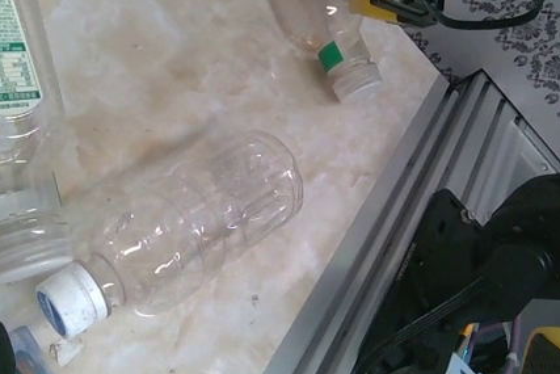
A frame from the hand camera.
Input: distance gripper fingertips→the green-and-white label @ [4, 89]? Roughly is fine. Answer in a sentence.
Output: From the fingertips, the distance to the green-and-white label comes to 0.20 metres.
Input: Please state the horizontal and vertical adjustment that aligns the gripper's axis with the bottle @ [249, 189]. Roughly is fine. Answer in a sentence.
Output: In the tool frame, pointing the fingers straight at the bottle @ [249, 189] calls for a shift of 0.01 metres left and 0.09 metres down.
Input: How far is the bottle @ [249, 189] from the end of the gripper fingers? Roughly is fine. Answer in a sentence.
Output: The Euclidean distance from the gripper fingertips to the bottle @ [249, 189] is 0.24 metres.
